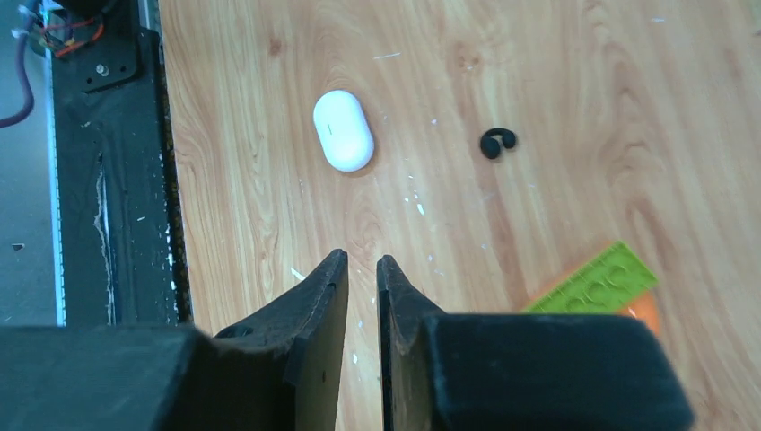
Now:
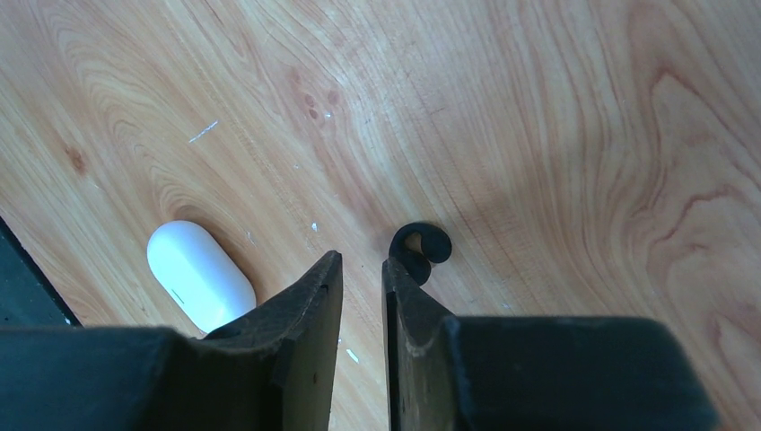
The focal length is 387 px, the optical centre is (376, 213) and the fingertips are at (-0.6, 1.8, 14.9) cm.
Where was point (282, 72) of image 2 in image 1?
[453, 42]
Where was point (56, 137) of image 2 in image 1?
[268, 31]
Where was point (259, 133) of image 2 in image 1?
[424, 65]
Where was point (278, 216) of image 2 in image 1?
[412, 111]
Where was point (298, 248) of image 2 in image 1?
[416, 132]
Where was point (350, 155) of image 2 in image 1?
[473, 90]
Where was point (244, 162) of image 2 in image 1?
[405, 78]
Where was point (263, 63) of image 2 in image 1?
[444, 35]
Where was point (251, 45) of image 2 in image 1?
[442, 25]
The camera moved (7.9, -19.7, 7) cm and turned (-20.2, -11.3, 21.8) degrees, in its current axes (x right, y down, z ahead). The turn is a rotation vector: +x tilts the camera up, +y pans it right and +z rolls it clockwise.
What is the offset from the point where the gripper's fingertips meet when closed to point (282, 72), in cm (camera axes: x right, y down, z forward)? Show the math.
Same point in image 1: (453, 42)
Lens distortion: small
Corrected for the turn = (453, 42) rotated by (20.2, 11.3, -21.8) degrees = (443, -217)
Parallax in y = -217 - 72 = -289 px
Pixels from centre = -217 - 213 = -430 px
Depth = (focal length * move down - pixels from centre * move ahead) / parallax = (387 * (-19.7) - (-430) * 7) / (-289) = (-7623.9 - (-3010)) / (-289) = -4613.9 / (-289) = 16.0 cm
Right of the camera = (x - centre x) * depth / focal length = (282 - 376) * 16.0 / 387 = -3.9 cm
Down from the camera = (y - centre y) * depth / focal length = (72 - 213) * 16.0 / 387 = -5.8 cm
From the fingertips = (right, down, depth) - fingertips = (-3.9, -5.8, 16.0) - (-0.6, 1.8, 14.9) = (-3.3, -7.6, 1.1) cm
Between the fingers? no
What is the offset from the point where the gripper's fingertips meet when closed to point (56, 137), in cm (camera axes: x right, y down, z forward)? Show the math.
Same point in image 1: (268, 31)
Lens distortion: small
Corrected for the turn = (268, 31) rotated by (20.2, 11.3, -21.8) degrees = (231, -100)
Parallax in y = -100 - 137 = -237 px
Pixels from centre = -100 - 213 = -313 px
Depth = (focal length * move down - pixels from centre * move ahead) / parallax = (387 * (-19.7) - (-313) * 7) / (-237) = (-7623.9 - (-2191)) / (-237) = -5432.9 / (-237) = 22.9 cm
Right of the camera: about -19.3 cm
Down from the camera: about -4.5 cm
From the fingertips = (right, down, depth) - fingertips = (-19.3, -4.5, 22.9) - (-0.6, 1.8, 14.9) = (-18.7, -6.3, 8.0) cm
Between the fingers? no
